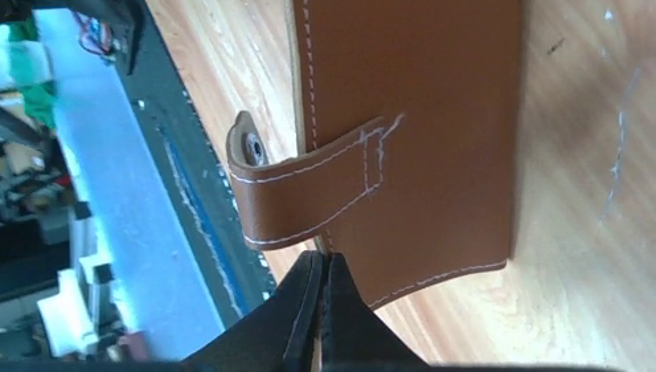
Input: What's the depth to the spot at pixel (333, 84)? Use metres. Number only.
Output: 0.132
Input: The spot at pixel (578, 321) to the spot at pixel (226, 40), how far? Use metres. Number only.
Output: 0.249
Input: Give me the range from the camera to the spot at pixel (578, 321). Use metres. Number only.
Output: 0.169
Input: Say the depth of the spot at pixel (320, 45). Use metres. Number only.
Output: 0.126
